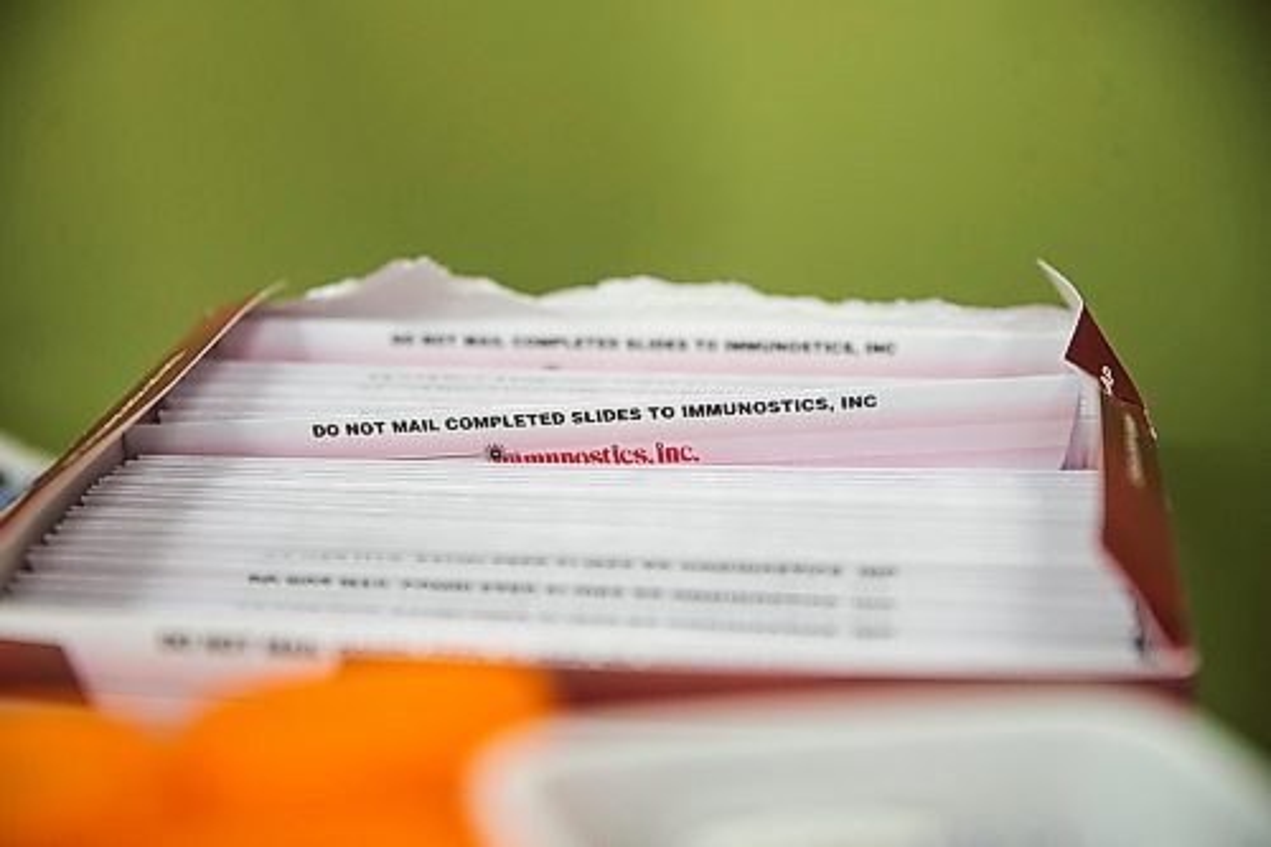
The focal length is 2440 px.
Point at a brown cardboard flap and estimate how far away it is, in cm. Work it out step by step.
Position in the image: (1135, 492)
Endpoints: (1084, 309), (1188, 670)
Size in the image = √((1188 − 1084)² + (670 − 309)²) = 376 px
Actual size ≈ 4.6 cm
Distance from the camera = focal length × actual size ÷ size in the image = 2440 × 4.6 ÷ 376 = 29.9 cm
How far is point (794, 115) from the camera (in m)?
0.40
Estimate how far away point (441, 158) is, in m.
0.42
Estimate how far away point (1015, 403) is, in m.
0.34
